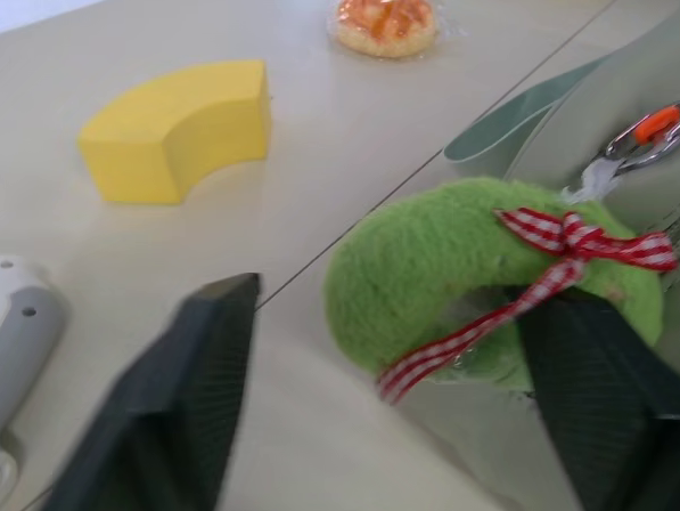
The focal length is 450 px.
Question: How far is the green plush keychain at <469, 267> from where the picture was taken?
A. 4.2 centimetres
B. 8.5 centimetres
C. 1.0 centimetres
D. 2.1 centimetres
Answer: B

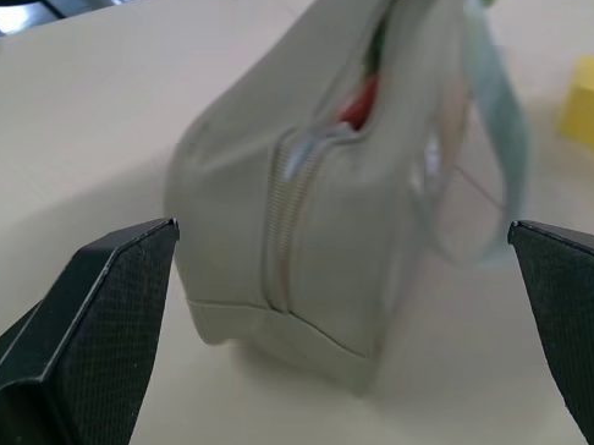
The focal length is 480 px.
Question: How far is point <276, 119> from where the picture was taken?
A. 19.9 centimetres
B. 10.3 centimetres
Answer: A

